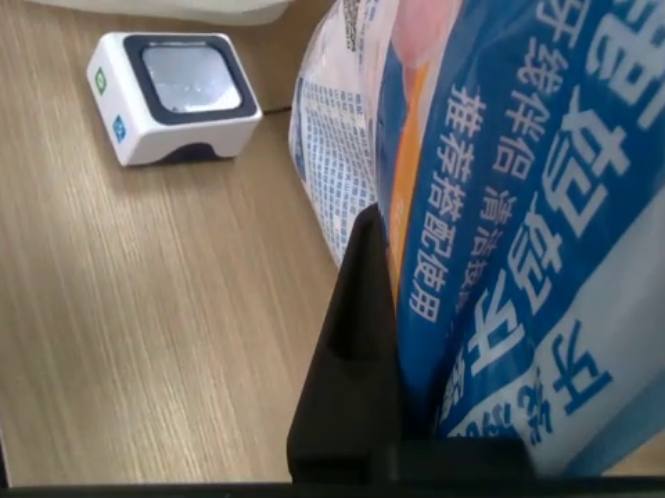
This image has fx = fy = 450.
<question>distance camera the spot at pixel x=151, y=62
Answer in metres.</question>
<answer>about 0.375 metres</answer>
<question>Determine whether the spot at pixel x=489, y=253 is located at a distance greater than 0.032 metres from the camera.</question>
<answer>yes</answer>
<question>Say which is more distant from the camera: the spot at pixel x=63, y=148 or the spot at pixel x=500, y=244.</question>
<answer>the spot at pixel x=63, y=148</answer>
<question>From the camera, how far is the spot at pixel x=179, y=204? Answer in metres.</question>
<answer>about 0.410 metres</answer>
